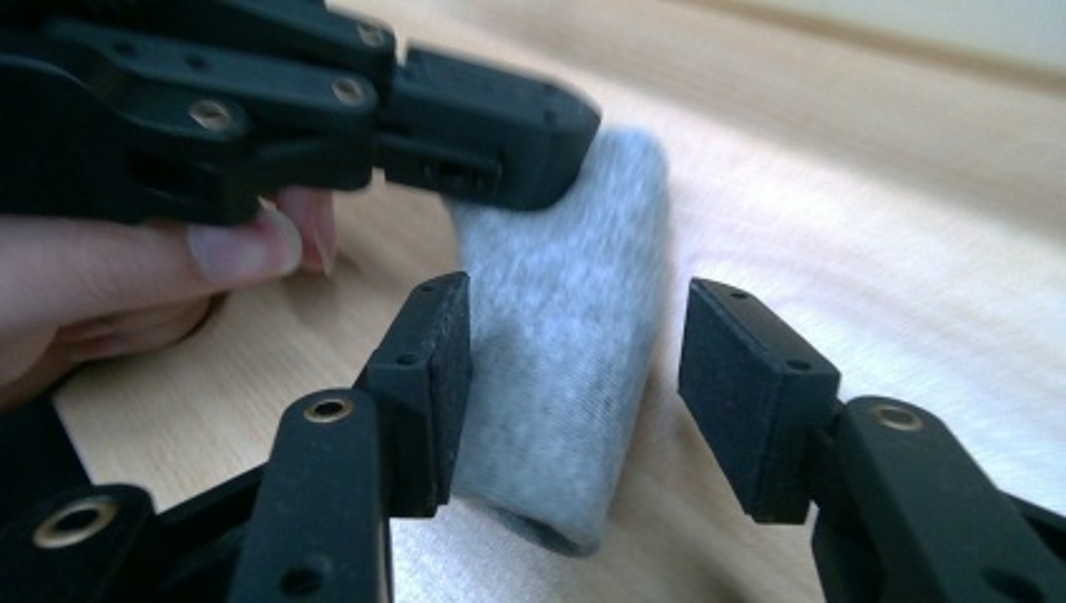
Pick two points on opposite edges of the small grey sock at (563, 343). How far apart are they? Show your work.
True size ≈ 3.1 cm
Edge pixels: (475, 344), (653, 342)
Size in the image = sqrt((653 - 475)^2 + (344 - 342)^2) = 178 px
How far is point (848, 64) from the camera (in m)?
0.15
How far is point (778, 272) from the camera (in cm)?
12.4
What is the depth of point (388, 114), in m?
0.10
